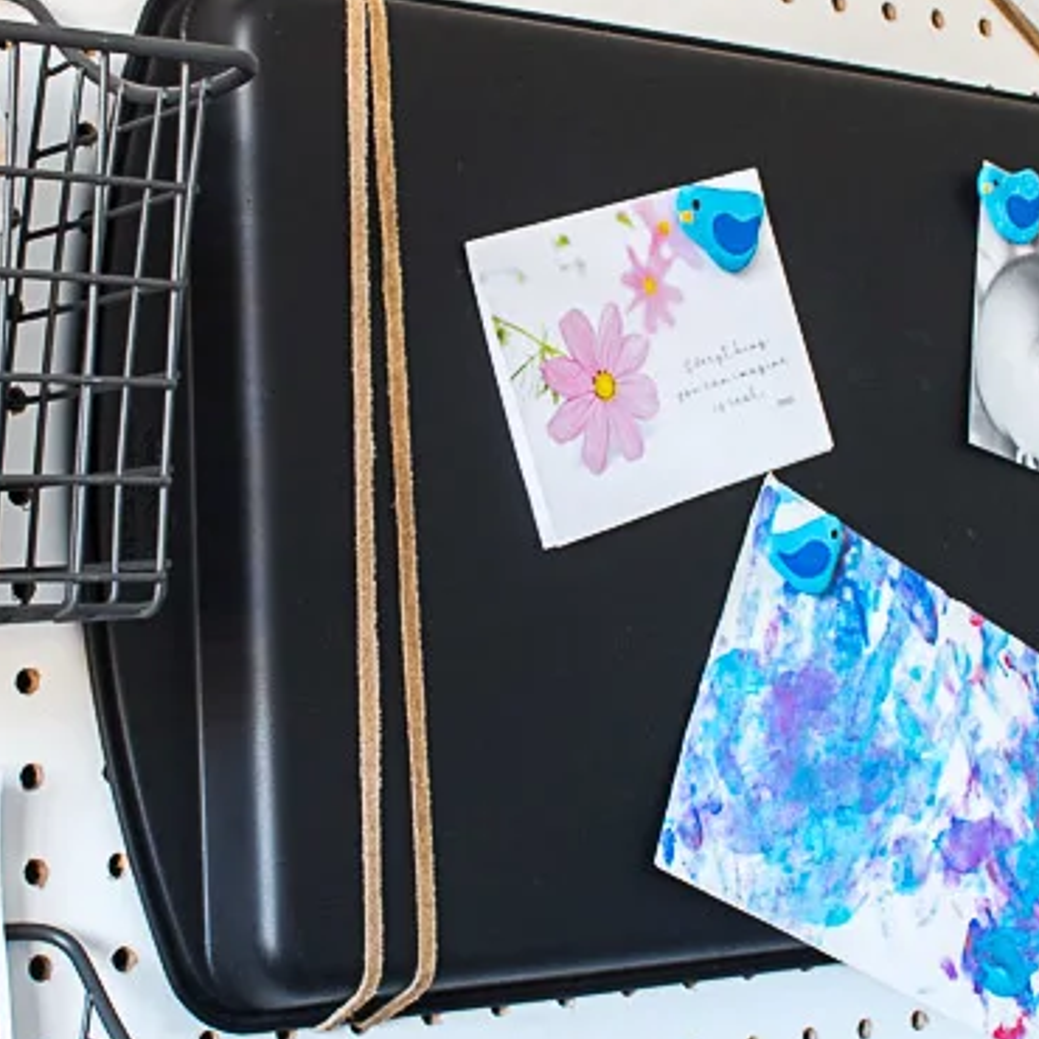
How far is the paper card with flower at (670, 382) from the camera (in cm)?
90.4
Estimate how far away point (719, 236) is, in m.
0.925
